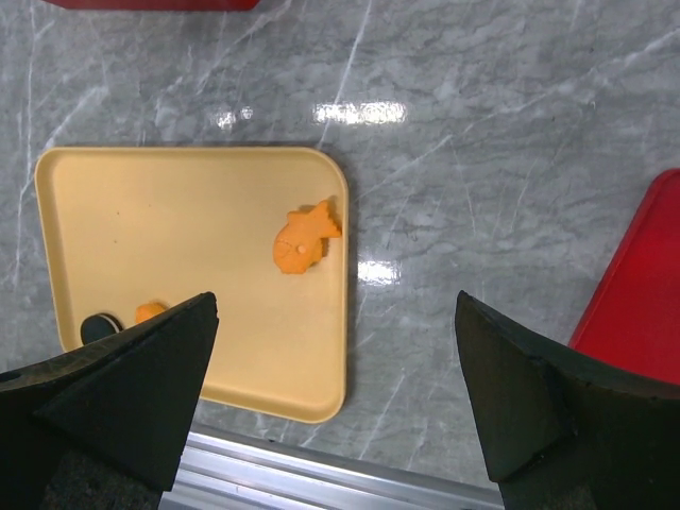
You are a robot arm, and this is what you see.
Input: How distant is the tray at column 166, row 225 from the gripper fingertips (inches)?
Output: 10.4 in
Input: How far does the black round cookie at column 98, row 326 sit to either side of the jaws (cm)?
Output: left: 23.6 cm
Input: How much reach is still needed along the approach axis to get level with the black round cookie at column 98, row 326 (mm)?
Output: 118 mm
